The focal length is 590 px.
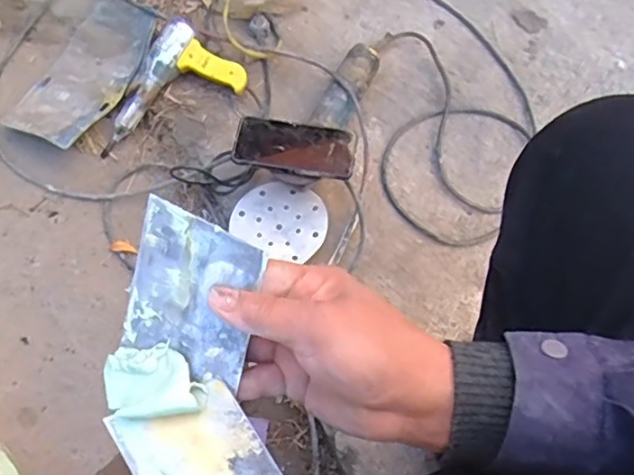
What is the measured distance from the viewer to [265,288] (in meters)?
0.351

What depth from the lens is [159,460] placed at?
13.33 inches

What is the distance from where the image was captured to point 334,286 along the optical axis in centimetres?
35.0

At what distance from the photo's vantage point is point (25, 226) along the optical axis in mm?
887

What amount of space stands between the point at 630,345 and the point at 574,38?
2.658ft

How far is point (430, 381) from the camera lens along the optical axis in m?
0.325

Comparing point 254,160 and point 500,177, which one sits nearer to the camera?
point 254,160

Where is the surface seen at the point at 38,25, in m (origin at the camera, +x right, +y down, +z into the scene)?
(-0.482, -0.366, 1.018)

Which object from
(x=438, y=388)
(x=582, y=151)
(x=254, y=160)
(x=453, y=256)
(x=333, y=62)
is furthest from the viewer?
(x=333, y=62)

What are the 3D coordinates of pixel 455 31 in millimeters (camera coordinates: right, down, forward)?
(228, -340, 1031)

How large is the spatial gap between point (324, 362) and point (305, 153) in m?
0.525

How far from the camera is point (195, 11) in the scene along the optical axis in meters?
1.025

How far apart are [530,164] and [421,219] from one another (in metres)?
0.466

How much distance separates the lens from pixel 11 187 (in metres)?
0.911

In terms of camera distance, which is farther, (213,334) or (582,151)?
(582,151)

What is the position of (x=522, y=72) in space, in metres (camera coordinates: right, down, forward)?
(0.327, -0.262, 1.001)

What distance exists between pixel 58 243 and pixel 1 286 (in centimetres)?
10.2

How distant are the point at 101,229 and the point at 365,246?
1.347 ft

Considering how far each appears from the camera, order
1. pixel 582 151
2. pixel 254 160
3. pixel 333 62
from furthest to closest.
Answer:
pixel 333 62 → pixel 254 160 → pixel 582 151

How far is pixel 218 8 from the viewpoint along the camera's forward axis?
1.028 metres

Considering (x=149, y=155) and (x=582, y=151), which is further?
(x=149, y=155)

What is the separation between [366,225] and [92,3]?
2.010 feet

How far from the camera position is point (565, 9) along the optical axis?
1049 mm
